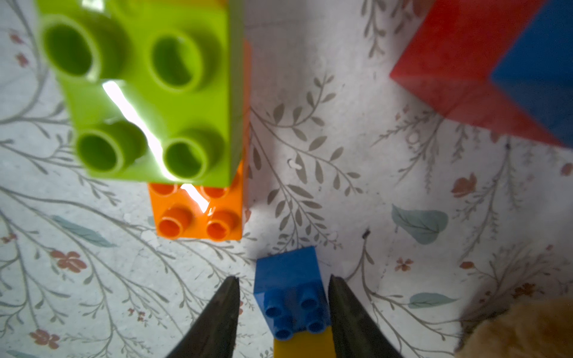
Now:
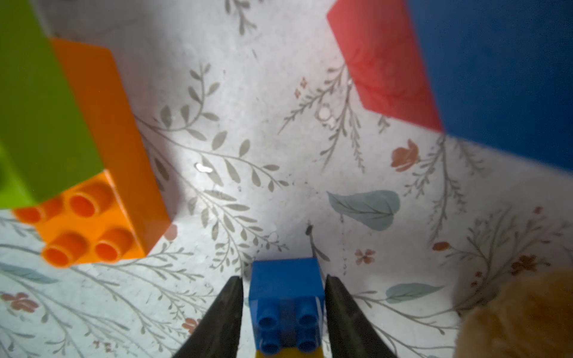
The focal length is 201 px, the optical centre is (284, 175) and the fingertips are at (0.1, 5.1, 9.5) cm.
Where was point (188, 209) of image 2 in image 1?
[267, 198]
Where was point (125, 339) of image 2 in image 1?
[161, 311]
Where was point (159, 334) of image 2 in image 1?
[196, 310]
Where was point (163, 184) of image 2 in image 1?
[252, 172]
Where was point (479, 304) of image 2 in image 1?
[486, 318]
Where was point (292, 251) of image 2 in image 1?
[345, 251]
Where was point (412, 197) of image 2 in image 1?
[458, 221]
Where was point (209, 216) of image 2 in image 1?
[284, 208]
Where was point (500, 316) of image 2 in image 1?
[515, 329]
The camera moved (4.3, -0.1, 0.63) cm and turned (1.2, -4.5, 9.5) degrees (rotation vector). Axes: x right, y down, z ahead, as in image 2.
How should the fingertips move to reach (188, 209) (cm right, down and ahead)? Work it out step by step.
Same point in image 1: (267, 198)
Lens distortion: small
Without the rotation = (267, 198) rotated by (-1.2, 4.5, -9.5) degrees = (287, 203)
Parallax in x = 287 - 188 = 99 px
Pixels from centre = 287 - 284 = 3 px
Depth = (focal length * move right - pixels from centre * move ahead) / parallax = (201 * 4.3 - 3 * 0.63) / 99 = (864.3 - 1.89) / 99 = 862.41 / 99 = 8.7 cm
Right of the camera = (x - centre x) * depth / focal length = (188 - 284) * 8.7 / 201 = -4.2 cm
Down from the camera = (y - centre y) * depth / focal length = (209 - 175) * 8.7 / 201 = 1.5 cm
From the fingertips = (right, down, depth) - fingertips = (-4.2, 1.5, 8.7) - (0.1, 5.1, 9.5) = (-4.3, -3.6, -0.8) cm
Would closing now pinch that exact spot? no
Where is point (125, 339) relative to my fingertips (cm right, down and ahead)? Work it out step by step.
Same point in image 1: (161, 311)
Lens distortion: small
Without the rotation = (161, 311) rotated by (-1.2, 4.5, -9.5) degrees = (203, 329)
Parallax in x = 203 - 125 = 78 px
Pixels from centre = 203 - 284 = -81 px
Depth = (focal length * move right - pixels from centre * move ahead) / parallax = (201 * 4.3 - (-81) * 0.63) / 78 = (864.3 - (-51.03)) / 78 = 915.33 / 78 = 11.7 cm
Right of the camera: about -9.3 cm
Down from the camera: about 9.0 cm
From the fingertips = (right, down, depth) - fingertips = (-9.3, 9.0, 11.7) - (0.1, 5.1, 9.5) = (-9.4, 3.9, 2.2) cm
Would closing now pinch that exact spot? no
